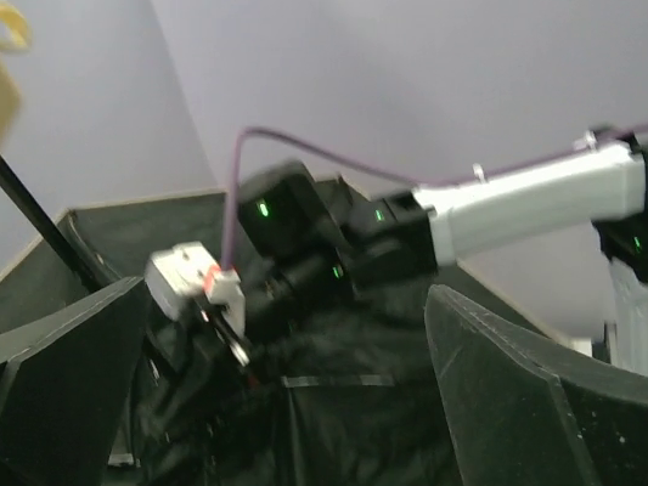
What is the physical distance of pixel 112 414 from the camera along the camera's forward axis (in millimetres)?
120

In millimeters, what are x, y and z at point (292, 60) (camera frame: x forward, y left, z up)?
(821, 56, 318)

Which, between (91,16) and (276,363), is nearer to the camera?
(276,363)

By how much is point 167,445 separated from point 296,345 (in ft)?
0.562

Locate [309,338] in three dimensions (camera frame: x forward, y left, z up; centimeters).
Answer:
(55.4, 1.8, -11.1)

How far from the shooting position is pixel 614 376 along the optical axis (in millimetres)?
82

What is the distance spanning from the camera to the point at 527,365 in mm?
87

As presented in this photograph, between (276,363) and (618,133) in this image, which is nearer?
(618,133)

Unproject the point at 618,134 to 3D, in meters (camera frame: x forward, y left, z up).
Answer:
(0.420, -0.255, 0.095)

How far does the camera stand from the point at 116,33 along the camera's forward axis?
79.8 cm

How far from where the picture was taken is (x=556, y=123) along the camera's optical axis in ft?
2.361

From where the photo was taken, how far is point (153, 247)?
685 mm

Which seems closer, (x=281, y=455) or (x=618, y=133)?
(x=618, y=133)

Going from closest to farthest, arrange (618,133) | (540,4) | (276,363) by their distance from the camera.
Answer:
(618,133) < (276,363) < (540,4)

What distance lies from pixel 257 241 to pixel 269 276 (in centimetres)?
4.2

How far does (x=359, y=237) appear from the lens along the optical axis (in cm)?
38.7

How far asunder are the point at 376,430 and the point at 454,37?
1.834ft

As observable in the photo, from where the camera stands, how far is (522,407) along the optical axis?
0.085 meters

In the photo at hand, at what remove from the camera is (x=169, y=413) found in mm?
393

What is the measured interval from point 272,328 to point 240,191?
0.379ft

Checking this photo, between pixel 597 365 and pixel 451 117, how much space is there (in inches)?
28.99

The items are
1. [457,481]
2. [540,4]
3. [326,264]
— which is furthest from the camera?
[540,4]

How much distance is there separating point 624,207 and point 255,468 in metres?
0.420
